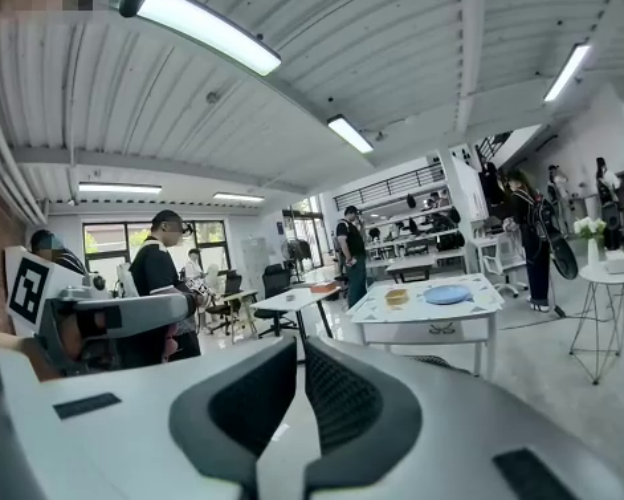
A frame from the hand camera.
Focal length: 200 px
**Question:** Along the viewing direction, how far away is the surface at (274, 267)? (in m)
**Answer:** 3.3

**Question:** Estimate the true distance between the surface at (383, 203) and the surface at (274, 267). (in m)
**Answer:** 2.6

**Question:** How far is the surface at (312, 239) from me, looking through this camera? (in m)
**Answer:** 5.4

